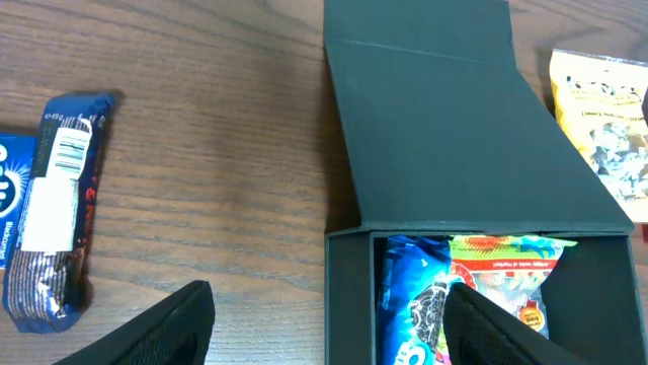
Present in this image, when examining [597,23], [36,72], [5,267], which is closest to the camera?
[5,267]

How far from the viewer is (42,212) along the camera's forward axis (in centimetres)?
18.3

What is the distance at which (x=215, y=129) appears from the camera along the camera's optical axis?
0.801 feet

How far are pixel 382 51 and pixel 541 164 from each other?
15.7cm

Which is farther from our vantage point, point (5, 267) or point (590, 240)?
point (590, 240)

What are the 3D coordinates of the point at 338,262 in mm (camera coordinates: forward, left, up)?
(224, -8, -54)

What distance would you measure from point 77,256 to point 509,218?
26.1 centimetres

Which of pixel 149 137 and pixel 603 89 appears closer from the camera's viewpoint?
pixel 149 137

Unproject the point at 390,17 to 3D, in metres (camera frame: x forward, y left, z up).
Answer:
(0.302, -0.059, 0.153)

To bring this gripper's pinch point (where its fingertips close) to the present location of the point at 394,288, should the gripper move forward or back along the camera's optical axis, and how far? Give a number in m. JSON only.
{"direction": "forward", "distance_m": 0.117}

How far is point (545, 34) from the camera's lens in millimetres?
352

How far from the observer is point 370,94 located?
243 millimetres

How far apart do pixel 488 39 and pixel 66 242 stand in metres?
0.387

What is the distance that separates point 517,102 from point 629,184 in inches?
5.52

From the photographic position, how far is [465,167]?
0.715 ft

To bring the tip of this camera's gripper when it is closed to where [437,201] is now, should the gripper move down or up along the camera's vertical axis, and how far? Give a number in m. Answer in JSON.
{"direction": "up", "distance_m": 0.023}

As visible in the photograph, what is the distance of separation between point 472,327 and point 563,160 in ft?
0.799

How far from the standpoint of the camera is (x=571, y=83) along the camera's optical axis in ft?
1.037

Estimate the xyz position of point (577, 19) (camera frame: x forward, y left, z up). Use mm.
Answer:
(370, -285, 186)

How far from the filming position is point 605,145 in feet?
1.010

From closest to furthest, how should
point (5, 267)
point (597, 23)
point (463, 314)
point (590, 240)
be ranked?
1. point (463, 314)
2. point (5, 267)
3. point (590, 240)
4. point (597, 23)

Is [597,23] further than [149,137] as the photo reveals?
Yes

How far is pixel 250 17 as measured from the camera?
0.267 meters

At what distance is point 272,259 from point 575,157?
0.814ft

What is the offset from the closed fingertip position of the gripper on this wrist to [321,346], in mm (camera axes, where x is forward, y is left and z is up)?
(142, 3, -84)

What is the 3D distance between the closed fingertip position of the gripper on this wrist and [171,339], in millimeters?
44

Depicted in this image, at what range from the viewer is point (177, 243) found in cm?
22.4
